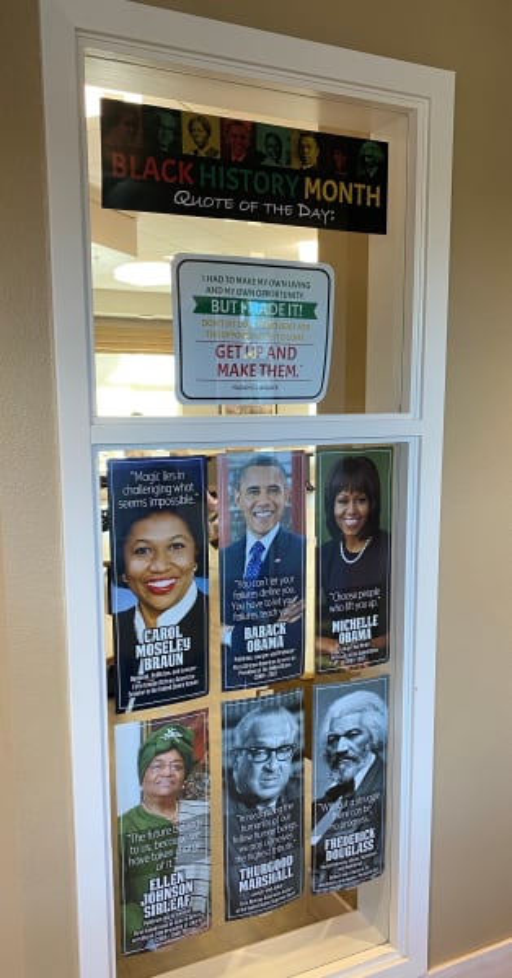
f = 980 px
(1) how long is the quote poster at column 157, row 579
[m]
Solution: 0.44
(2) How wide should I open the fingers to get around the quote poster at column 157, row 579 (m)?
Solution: 0.17
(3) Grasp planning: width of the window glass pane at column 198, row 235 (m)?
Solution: 0.66
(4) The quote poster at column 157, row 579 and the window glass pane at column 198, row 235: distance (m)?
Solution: 0.62
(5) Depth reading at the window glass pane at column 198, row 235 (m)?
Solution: 1.74
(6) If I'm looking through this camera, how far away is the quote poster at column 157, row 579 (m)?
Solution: 1.78
